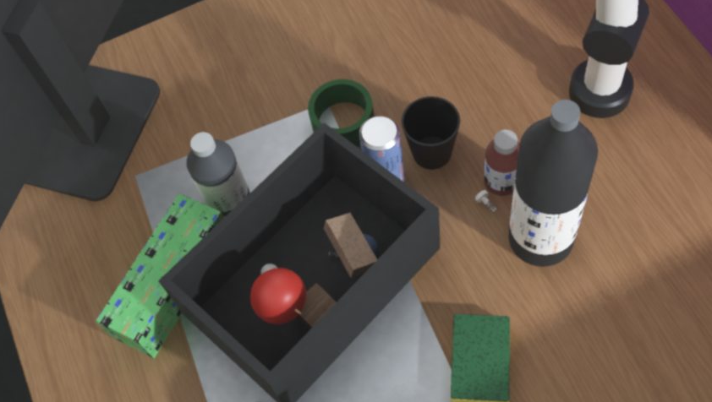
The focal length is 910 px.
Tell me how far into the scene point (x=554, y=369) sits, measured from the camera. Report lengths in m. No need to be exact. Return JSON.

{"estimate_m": 1.1}

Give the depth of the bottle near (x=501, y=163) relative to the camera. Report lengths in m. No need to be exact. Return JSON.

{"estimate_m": 1.2}

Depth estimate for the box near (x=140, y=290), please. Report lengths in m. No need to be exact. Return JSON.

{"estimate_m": 1.2}

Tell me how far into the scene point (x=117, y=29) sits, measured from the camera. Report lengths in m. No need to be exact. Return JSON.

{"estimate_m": 2.7}

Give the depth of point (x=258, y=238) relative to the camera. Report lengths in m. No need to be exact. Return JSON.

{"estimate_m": 1.2}

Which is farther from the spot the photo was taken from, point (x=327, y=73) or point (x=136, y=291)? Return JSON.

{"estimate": "point (x=327, y=73)"}

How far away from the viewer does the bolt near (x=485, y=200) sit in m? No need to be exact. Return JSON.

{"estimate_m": 1.3}

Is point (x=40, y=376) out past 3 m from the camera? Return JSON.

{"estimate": false}

